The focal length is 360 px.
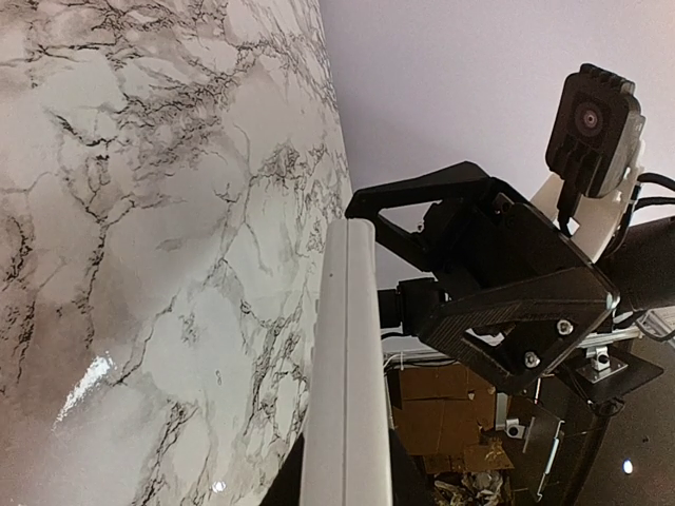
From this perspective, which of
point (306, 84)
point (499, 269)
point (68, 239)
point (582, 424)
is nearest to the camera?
point (68, 239)

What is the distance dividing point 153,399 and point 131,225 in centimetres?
7.3

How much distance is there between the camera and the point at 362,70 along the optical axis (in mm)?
624

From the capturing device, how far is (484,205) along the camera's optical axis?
18.1cm

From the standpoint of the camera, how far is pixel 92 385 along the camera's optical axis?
0.098 metres

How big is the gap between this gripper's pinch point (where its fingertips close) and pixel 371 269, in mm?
52

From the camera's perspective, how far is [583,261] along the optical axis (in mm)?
129

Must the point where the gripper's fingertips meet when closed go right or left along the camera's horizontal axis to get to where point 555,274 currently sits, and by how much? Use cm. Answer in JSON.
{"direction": "right", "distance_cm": 8.1}

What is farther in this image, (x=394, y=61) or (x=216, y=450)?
(x=394, y=61)

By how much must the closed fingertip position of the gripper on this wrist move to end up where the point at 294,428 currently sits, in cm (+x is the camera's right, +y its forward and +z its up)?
(-4.2, 17.6, -8.5)

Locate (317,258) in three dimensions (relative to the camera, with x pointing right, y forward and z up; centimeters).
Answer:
(-2.9, 39.4, 0.2)

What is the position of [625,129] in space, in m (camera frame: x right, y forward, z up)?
(0.110, 0.103, 0.051)

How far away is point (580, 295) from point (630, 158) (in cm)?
6.6

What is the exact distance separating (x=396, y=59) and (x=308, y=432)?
0.697 meters

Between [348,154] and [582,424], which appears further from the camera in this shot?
[582,424]

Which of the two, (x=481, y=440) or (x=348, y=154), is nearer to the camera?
(x=348, y=154)

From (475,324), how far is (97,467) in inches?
5.62

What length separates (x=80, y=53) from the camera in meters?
0.096

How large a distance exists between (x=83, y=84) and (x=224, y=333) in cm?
14.6

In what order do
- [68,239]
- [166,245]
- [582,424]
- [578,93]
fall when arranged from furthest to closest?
1. [582,424]
2. [166,245]
3. [578,93]
4. [68,239]

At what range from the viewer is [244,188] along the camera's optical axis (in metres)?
0.236

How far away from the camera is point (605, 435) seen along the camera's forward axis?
2718 mm

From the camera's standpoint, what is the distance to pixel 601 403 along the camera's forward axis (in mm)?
603

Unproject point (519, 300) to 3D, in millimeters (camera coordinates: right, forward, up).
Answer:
(60, 112, -14)

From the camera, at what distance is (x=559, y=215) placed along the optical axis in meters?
0.159

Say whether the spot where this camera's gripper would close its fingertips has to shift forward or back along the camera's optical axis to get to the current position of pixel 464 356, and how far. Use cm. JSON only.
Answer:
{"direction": "forward", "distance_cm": 3.4}

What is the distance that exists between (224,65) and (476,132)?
21.77 inches
